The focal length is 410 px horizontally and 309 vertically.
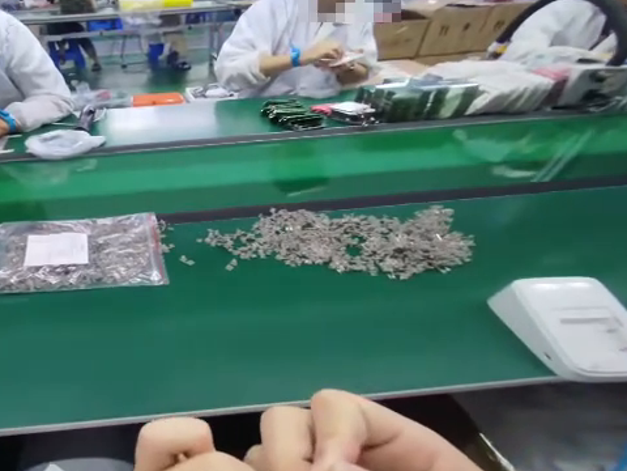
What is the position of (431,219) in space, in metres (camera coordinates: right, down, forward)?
(0.143, -0.028, 0.665)

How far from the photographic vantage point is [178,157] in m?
1.247

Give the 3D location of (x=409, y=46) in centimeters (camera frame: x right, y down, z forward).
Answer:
(55.8, -165.8, 325.5)

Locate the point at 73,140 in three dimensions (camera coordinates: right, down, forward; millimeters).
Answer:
(-495, -280, 780)

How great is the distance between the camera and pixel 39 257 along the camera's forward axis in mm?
441

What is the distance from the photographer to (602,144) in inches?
57.95

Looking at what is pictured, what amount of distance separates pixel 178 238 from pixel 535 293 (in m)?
0.405

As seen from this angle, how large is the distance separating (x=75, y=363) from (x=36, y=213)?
1.067 metres

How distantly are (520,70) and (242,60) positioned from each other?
0.655 metres

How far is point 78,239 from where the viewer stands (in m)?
0.483

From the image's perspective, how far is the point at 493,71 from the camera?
124.2 centimetres

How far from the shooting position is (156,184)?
1.313 m

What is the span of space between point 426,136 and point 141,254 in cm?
110.2

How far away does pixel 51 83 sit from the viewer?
896 mm

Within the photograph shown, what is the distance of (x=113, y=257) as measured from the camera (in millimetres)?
485

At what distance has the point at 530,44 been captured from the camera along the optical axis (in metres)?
1.518
